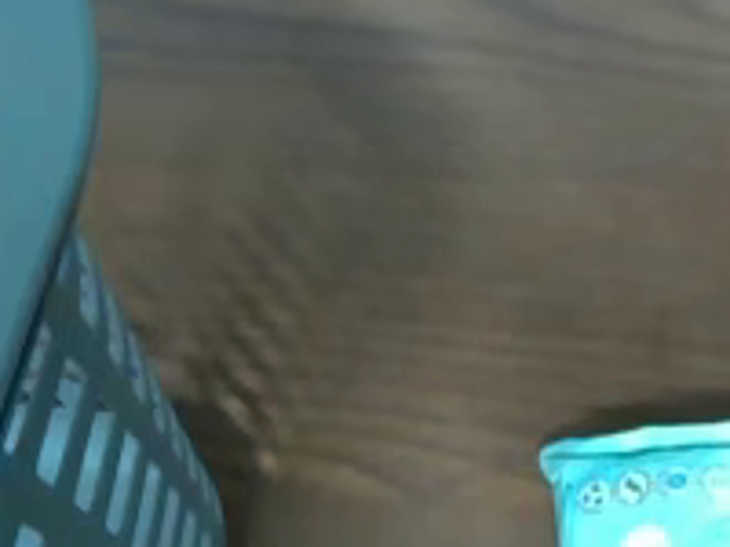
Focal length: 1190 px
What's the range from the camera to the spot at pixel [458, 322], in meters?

0.487 meters

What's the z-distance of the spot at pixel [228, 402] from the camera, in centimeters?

49.0 centimeters

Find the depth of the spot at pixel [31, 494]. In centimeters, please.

25.2 centimeters

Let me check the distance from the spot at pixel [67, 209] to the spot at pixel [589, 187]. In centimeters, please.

33.8 centimeters

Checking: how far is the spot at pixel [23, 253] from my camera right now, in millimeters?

195 millimeters

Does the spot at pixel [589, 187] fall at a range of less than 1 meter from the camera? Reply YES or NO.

YES

